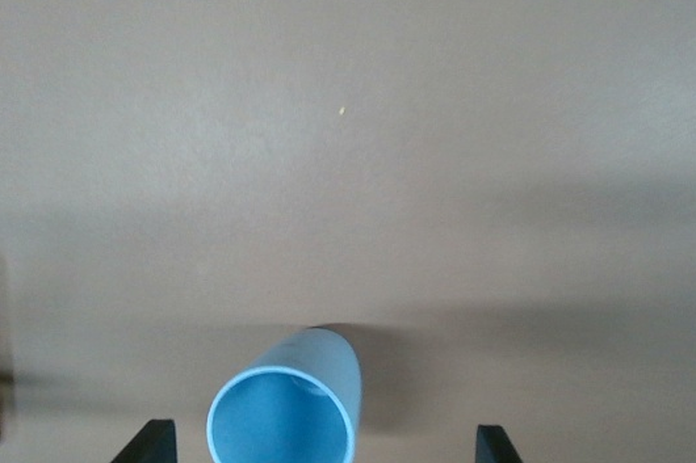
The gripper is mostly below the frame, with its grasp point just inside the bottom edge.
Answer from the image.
The light-blue cup at 284,432 sits seven inches from the gripper's fingertips.
